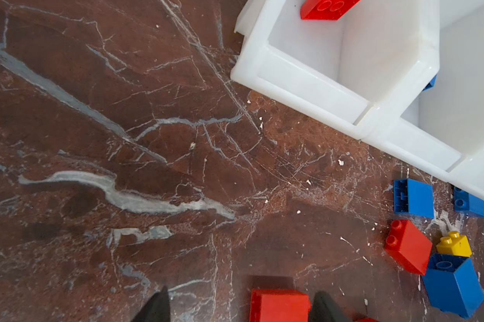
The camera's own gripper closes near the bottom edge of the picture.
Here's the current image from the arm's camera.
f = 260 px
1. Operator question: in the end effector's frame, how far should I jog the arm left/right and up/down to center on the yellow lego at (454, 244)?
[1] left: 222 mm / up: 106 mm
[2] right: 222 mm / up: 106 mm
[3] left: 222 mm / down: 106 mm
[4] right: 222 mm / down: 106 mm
4
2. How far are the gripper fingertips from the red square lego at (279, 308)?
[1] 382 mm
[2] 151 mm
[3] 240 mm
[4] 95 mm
4
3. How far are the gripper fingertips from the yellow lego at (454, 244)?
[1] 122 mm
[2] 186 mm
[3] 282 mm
3
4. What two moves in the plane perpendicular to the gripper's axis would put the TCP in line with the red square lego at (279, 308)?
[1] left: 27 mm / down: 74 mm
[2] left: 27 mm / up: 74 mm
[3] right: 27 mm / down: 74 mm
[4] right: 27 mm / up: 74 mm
3
